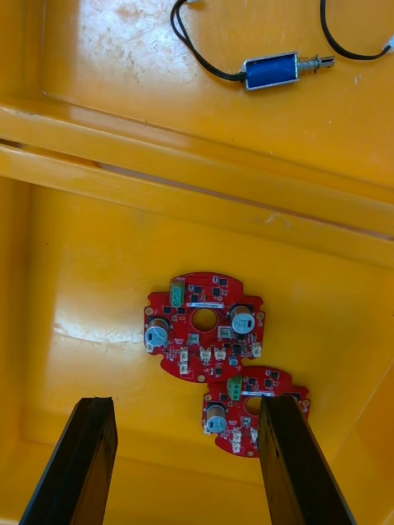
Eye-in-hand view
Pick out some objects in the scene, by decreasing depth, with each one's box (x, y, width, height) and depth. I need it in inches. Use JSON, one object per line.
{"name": "red circuit board", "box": [202, 366, 108, 92], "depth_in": 11.0}
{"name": "red circuit board", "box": [144, 272, 121, 111], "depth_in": 9.8}
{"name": "blue solenoid", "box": [243, 52, 92, 38], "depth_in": 7.0}
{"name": "yellow plastic bin", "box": [0, 0, 394, 525], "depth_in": 6.0}

